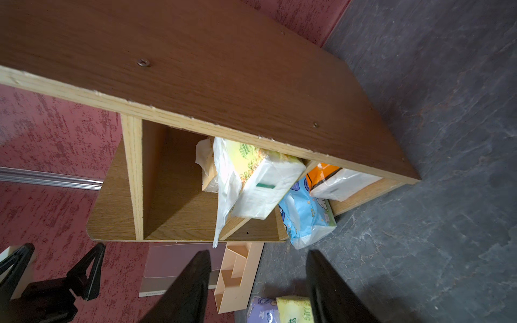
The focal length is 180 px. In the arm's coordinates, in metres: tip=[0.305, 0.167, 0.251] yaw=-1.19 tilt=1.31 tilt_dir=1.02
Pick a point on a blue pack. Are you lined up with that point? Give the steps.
Blue pack: at (305, 218)
Spot straight below the gripper: (471, 256)
Gap right in the picture ≈ -0.172 m
Gap up in the picture ≈ 0.050 m
Picture right, in the arm's axes = (cos(yaw), sin(yaw)) = (cos(-1.19), sin(-1.19)) = (0.372, -0.928)
Picture up, in the arm's axes = (-sin(yaw), cos(yaw)) = (0.928, 0.372)
Move = gap right × picture right + gap up × picture up = -0.172 × (0.372, -0.928) + 0.050 × (0.928, 0.372) = (-0.018, 0.178) m
New position = tip + move = (0.305, 0.167) + (-0.018, 0.178) = (0.287, 0.345) m
Length of the move = √((-0.018)² + 0.178²) = 0.179 m
Lined up (within 0.02 m)? 0.179 ≥ 0.02, so no
